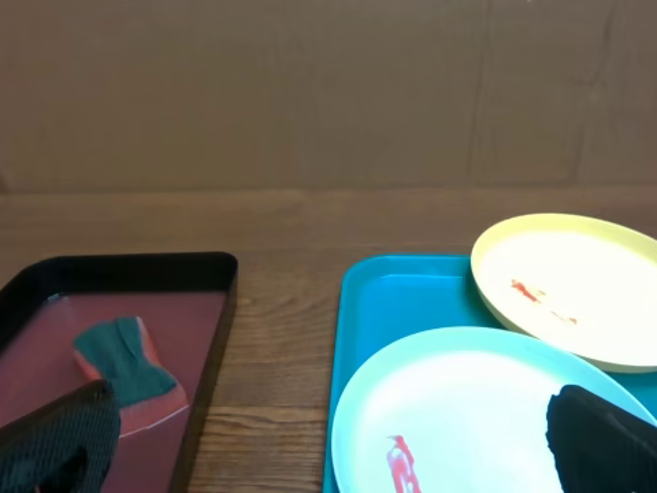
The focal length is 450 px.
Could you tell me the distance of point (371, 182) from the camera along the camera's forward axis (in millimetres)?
619

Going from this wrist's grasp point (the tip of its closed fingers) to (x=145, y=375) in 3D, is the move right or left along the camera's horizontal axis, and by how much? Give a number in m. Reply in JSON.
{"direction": "left", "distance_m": 0.118}

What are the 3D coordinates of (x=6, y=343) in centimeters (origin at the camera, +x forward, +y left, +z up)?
(34.7, 25.1, -7.5)

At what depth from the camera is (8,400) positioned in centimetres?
30.5

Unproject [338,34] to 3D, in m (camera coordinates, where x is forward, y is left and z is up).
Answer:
(0.530, -0.013, 0.253)

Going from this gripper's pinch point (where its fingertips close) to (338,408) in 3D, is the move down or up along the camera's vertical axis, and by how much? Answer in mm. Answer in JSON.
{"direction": "down", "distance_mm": 62}

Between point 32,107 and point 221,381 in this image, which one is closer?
point 221,381

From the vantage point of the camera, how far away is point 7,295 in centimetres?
35.2

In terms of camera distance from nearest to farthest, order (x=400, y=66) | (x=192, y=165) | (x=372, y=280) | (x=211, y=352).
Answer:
(x=211, y=352)
(x=372, y=280)
(x=400, y=66)
(x=192, y=165)

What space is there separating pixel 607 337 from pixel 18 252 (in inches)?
22.86

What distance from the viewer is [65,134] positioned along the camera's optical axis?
2.003 feet

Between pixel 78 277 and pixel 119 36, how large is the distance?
0.322m

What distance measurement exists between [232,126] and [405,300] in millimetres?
350

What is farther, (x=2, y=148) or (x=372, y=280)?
(x=2, y=148)

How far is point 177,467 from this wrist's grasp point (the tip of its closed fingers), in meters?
0.175

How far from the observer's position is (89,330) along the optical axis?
32.0 centimetres

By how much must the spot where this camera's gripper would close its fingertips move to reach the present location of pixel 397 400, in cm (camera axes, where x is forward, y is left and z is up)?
(19.2, -4.4, -6.6)

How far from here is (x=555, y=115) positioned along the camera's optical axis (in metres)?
0.561

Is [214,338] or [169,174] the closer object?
[214,338]

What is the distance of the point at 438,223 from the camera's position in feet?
1.686

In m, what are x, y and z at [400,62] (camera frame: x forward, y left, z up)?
(0.541, -0.088, 0.225)

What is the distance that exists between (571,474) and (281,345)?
27.7cm

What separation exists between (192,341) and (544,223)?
0.338m

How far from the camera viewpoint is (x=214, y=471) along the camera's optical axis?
0.258 m

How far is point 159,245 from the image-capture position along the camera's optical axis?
1.618 ft

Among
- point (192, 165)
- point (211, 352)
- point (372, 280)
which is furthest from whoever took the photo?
point (192, 165)

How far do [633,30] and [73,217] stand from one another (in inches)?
28.18
